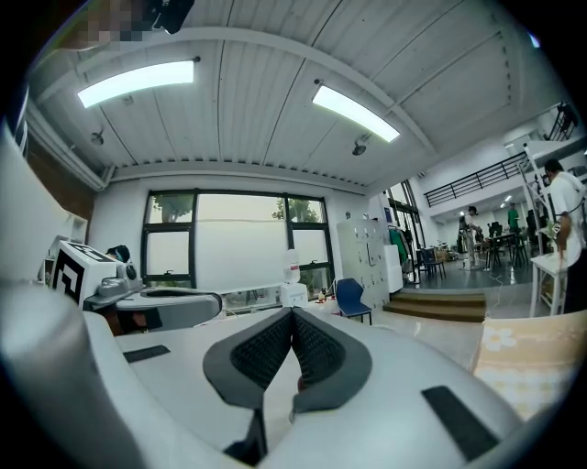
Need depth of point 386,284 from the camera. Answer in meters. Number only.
2.19
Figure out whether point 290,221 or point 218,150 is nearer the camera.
point 218,150
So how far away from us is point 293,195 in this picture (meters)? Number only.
2.78
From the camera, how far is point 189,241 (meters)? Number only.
1.91
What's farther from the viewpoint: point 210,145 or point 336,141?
point 336,141
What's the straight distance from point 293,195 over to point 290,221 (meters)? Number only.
0.59
